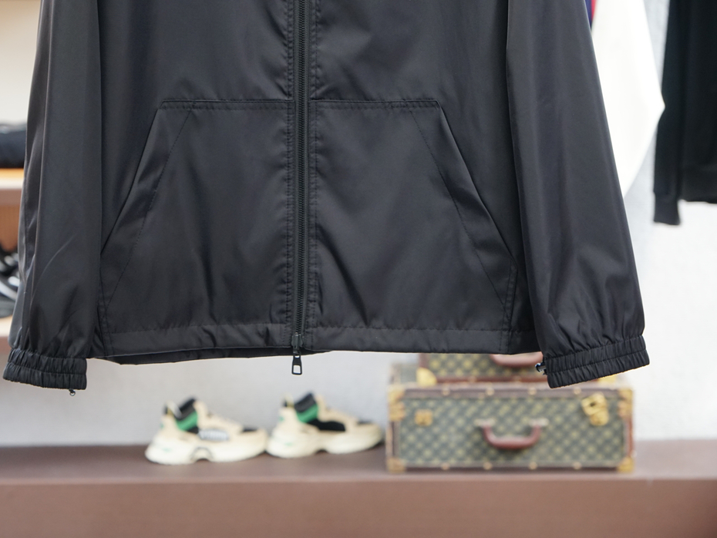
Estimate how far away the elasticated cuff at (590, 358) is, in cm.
209.0
